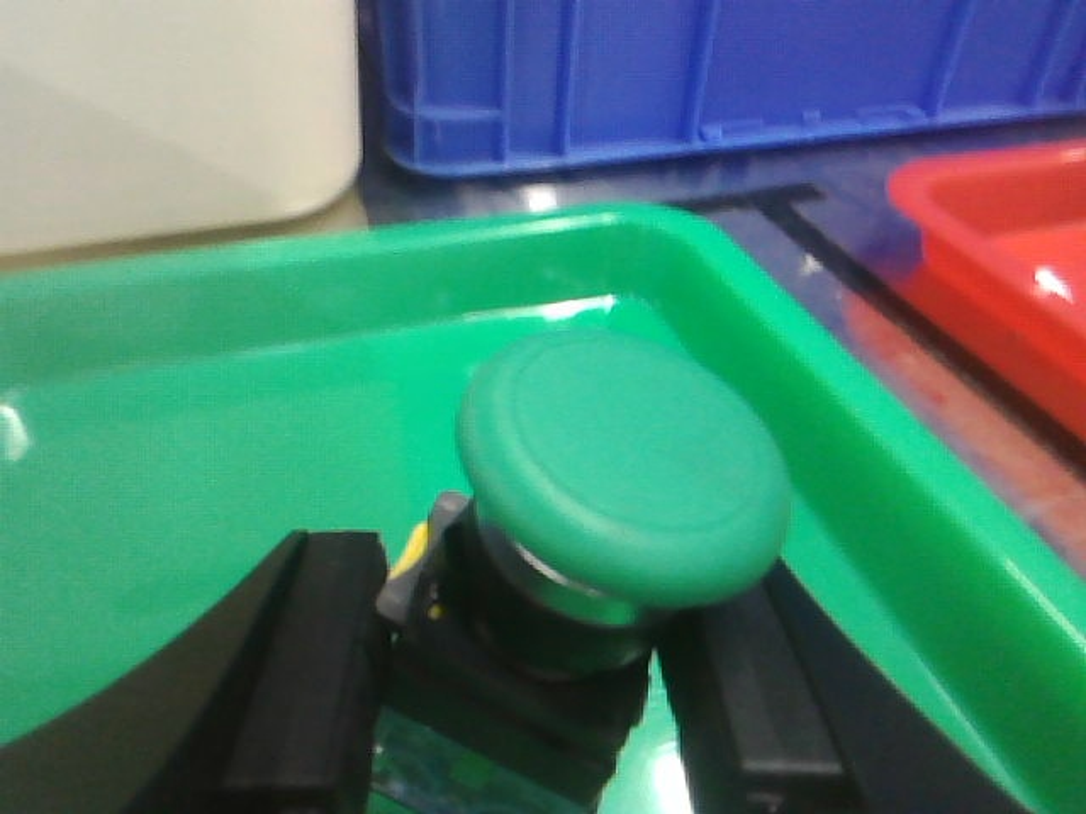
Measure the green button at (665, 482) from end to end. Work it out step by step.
Physical size ≈ 3.6 cm
Opposite edges: (464, 402), (784, 530)
Size in the image = √((784 − 464)² + (530 − 402)²) = 345 px
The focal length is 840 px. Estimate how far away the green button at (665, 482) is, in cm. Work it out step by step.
Distance = focal length × physical size / size in the image = 840 × 3.6 / 345 = 8.8 cm
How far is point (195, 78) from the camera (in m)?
0.295
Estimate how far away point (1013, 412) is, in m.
0.264
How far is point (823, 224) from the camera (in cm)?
36.1
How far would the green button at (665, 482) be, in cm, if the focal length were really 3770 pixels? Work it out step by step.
Distance = focal length × physical size / size in the image = 3770 × 3.6 / 345 = 39.3 cm
